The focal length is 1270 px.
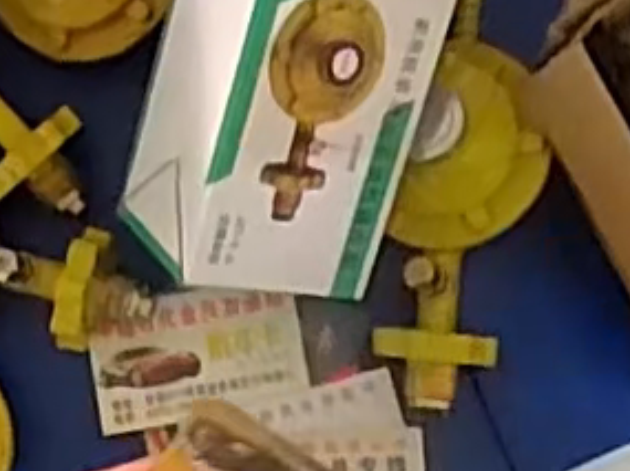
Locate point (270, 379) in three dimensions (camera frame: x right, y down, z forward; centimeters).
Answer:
(-1.9, 6.0, 53.3)

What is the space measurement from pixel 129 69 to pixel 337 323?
0.454 ft

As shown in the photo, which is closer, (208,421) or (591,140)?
(208,421)

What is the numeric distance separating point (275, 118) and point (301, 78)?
1.6 centimetres

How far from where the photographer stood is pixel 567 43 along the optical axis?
1.533 feet

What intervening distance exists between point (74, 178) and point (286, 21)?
0.140 m

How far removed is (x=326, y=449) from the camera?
0.525 m

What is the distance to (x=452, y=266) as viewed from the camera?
1.713 ft

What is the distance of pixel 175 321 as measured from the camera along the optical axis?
53.5 cm

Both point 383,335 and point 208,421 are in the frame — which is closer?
point 208,421

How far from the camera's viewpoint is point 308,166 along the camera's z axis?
0.457m

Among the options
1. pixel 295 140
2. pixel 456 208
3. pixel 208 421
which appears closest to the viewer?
pixel 208 421

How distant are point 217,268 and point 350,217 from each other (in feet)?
0.177

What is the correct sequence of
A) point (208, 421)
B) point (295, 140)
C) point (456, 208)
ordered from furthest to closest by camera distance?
point (456, 208) → point (295, 140) → point (208, 421)

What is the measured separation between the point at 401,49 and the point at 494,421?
0.169 metres

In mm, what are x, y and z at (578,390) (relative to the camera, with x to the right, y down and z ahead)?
(106, 63, 527)

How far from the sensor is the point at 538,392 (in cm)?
53.2

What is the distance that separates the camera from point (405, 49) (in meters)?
0.459

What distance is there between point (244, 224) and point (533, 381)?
153mm

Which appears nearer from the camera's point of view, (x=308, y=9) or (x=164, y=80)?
(x=308, y=9)

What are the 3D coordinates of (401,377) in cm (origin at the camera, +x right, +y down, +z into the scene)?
(3.5, 5.8, 52.5)

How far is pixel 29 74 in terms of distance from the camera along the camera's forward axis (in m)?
0.534

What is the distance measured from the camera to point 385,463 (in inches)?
20.55
